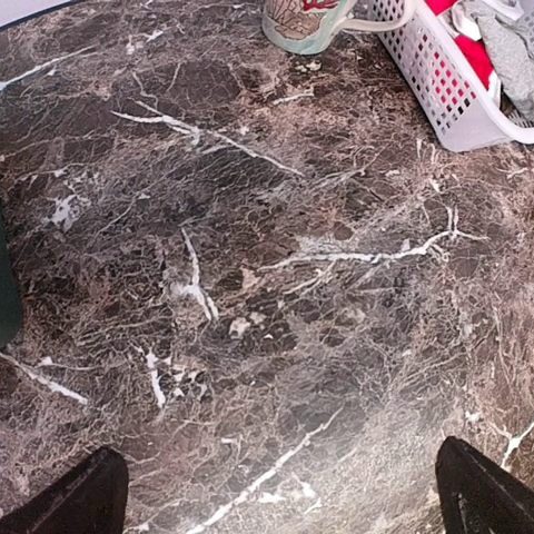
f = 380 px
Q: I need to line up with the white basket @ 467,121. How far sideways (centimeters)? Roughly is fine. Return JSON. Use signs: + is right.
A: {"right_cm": 16}
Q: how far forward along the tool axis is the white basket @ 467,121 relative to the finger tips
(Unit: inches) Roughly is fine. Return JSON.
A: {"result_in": 10}
